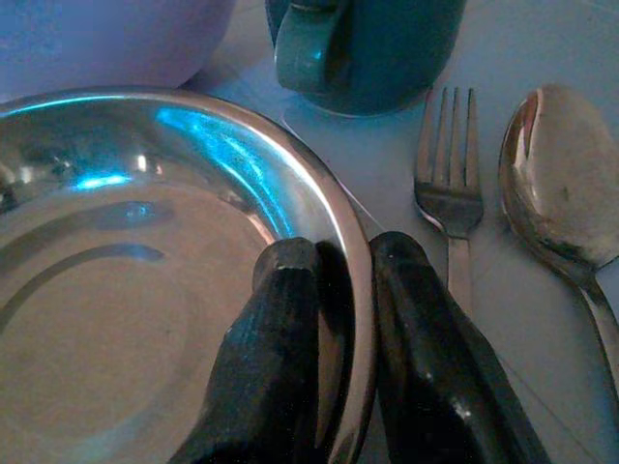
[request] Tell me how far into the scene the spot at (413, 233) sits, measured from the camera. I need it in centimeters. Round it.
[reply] It's 12 centimeters away.
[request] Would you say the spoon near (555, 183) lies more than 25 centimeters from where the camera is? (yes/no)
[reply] No.
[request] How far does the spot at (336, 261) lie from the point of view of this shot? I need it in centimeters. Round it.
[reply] Maybe 9 centimeters.
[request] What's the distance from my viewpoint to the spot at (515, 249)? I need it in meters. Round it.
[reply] Roughly 0.12 meters from the viewpoint.
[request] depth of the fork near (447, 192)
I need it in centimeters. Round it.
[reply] Depth: 13 centimeters.
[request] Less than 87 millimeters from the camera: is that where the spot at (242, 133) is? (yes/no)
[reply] No.
